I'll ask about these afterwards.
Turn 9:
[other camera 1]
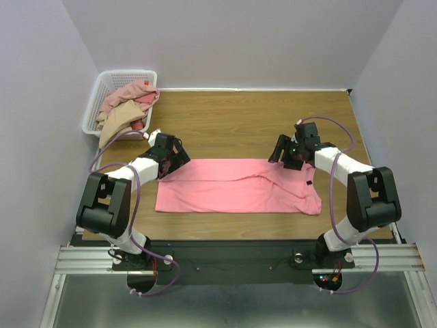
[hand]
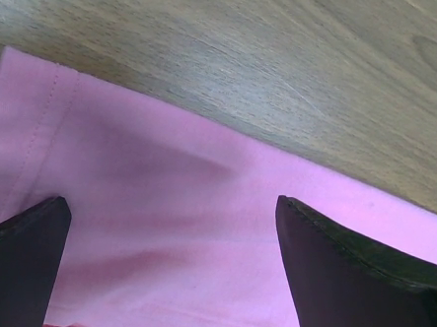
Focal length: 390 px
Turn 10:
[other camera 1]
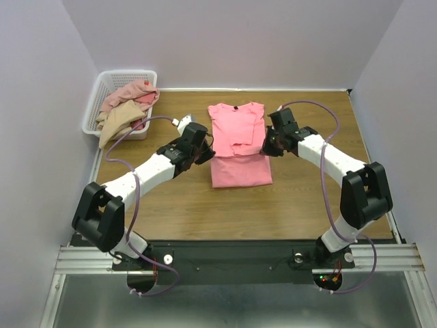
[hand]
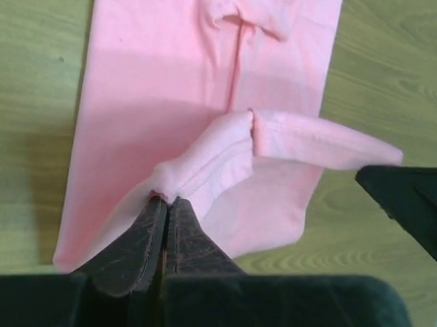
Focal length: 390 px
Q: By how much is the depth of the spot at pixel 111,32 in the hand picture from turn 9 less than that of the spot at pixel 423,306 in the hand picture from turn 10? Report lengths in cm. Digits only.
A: 47.9
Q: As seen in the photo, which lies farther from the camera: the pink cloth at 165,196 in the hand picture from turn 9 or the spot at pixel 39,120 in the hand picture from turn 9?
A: pink cloth at 165,196 in the hand picture from turn 9
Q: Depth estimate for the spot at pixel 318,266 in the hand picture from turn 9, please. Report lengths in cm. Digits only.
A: 10.9
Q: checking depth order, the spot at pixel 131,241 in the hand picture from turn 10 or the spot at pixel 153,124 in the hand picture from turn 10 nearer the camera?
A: spot at pixel 131,241 in the hand picture from turn 10
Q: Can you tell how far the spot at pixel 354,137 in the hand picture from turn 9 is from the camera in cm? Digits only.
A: 19.5
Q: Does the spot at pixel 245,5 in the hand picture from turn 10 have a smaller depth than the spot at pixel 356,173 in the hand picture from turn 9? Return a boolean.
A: false
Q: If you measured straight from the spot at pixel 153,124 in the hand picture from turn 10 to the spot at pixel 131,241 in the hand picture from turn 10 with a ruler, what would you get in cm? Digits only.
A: 18.7
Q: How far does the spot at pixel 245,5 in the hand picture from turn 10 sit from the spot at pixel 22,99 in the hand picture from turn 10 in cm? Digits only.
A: 17.6
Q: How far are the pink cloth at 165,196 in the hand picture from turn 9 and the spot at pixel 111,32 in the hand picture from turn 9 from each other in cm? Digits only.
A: 6.9
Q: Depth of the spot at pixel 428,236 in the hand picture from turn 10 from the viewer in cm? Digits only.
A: 24.6
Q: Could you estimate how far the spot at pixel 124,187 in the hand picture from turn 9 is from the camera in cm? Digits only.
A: 15.5
